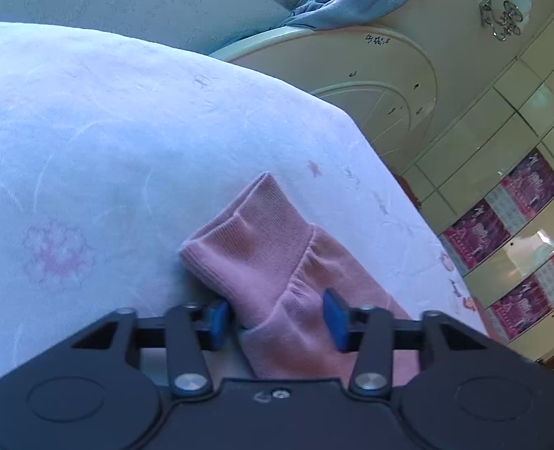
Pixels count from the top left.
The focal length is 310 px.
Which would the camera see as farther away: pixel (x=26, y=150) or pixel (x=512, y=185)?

Pixel (x=512, y=185)

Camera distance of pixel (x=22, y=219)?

About 8.1 centimeters

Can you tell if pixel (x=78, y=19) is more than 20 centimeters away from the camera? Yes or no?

Yes

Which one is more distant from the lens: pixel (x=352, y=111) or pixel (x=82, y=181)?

Pixel (x=352, y=111)

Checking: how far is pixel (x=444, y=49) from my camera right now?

About 104.8 centimeters

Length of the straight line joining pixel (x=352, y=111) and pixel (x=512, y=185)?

About 167.5 centimeters

